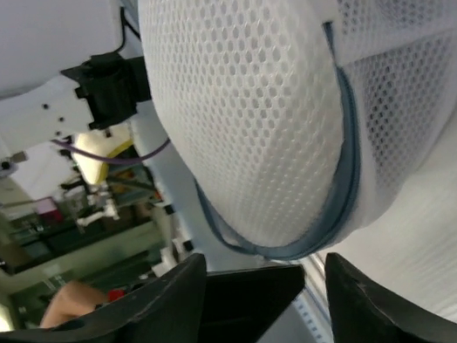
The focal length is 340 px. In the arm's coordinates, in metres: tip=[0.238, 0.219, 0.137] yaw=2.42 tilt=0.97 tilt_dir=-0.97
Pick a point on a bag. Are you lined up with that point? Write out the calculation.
Bag: pixel (256, 113)
Going straight down, the gripper lands at: (297, 242)
Offset right in the picture ≈ -0.012 m
Offset up in the picture ≈ 0.060 m
Picture right, in the arm's axes = (cos(yaw), sin(yaw)) = (cos(2.42), sin(2.42)) = (-0.751, 0.661)
Picture up, in the arm's axes = (-sin(yaw), cos(yaw)) = (-0.661, -0.751)
Move = offset right × picture right + offset up × picture up = -0.012 × (-0.751, 0.661) + 0.060 × (-0.661, -0.751) = (-0.031, -0.053) m
New position = tip + move = (0.238, 0.219) + (-0.031, -0.053) = (0.207, 0.166) m
Distance to move = √((-0.031)² + (-0.053)²) = 0.061 m
Lined up (within 0.02 m)? 0.061 ≥ 0.02, so no
